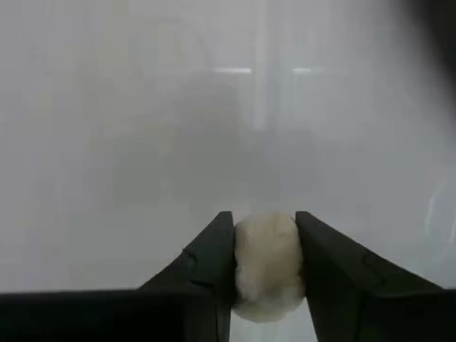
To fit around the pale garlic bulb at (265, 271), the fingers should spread 19 mm.
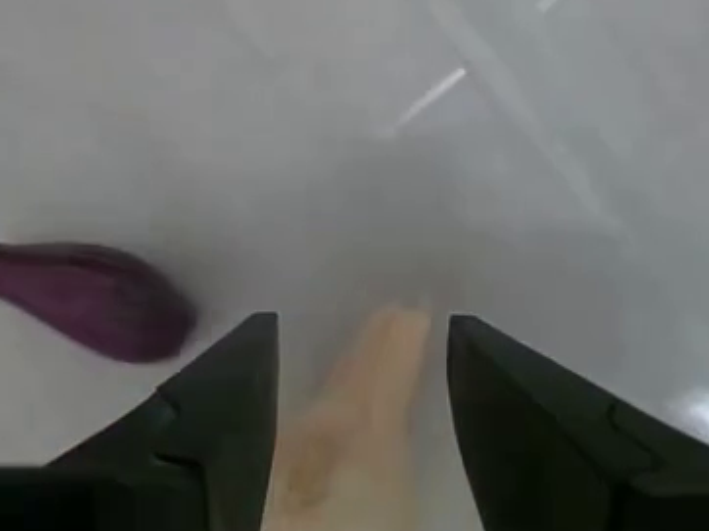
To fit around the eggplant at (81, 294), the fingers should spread 22 mm.
